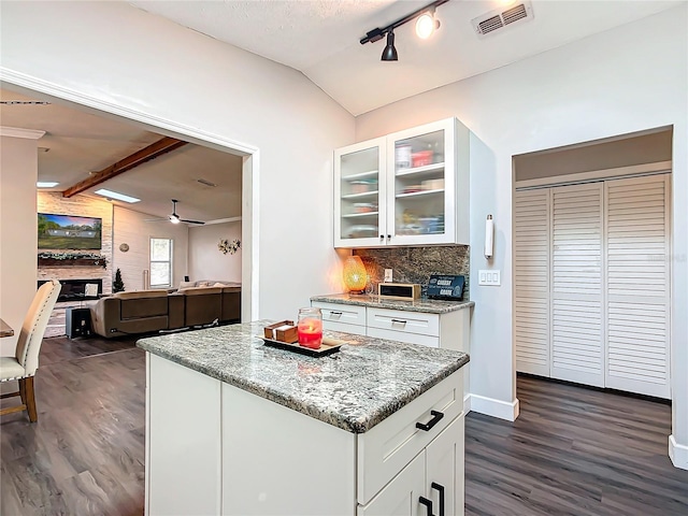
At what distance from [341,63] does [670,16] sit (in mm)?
2131

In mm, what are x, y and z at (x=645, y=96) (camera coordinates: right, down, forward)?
(1883, -1010, 2229)

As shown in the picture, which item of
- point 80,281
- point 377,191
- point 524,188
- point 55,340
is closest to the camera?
point 377,191

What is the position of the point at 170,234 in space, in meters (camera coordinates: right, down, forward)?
(-5.06, -0.67, 10.41)

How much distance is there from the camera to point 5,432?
8.31ft

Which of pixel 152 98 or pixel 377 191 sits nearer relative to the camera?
pixel 152 98

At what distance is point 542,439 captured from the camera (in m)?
2.46

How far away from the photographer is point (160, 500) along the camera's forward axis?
4.60ft

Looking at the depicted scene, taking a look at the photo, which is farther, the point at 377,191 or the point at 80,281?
the point at 80,281

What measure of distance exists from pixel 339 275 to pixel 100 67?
2377 mm

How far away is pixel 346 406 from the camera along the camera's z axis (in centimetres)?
85

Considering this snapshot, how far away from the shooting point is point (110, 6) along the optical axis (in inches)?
77.5

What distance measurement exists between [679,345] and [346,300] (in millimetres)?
2176

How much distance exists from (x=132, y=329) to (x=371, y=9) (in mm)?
5880

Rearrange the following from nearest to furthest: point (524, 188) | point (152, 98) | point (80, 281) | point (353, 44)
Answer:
point (152, 98)
point (353, 44)
point (524, 188)
point (80, 281)

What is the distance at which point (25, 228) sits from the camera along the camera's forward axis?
4.05 metres

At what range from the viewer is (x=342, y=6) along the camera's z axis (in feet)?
7.23

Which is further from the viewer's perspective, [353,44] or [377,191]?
[377,191]

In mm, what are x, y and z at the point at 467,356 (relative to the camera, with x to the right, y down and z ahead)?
(454, 363, 1317)

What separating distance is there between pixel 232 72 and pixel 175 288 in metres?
8.88

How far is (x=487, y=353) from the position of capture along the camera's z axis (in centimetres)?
286

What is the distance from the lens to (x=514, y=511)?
1.75 meters

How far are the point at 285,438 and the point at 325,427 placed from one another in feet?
0.53
